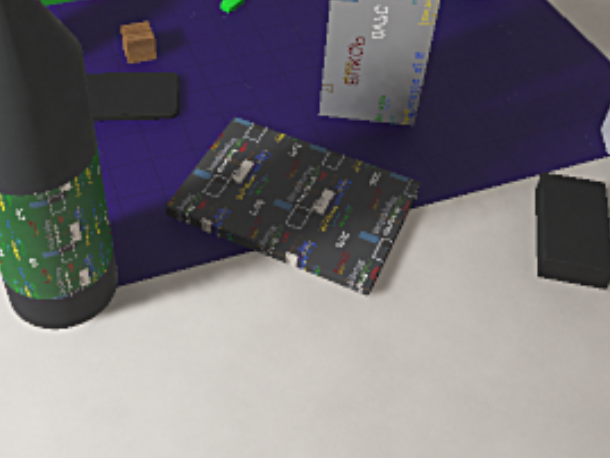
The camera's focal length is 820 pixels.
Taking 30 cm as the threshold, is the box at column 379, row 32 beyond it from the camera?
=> Yes.
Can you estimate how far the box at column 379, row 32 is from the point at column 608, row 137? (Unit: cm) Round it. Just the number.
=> 26
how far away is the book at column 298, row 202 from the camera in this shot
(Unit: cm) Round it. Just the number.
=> 73
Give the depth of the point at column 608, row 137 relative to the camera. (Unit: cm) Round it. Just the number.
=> 81
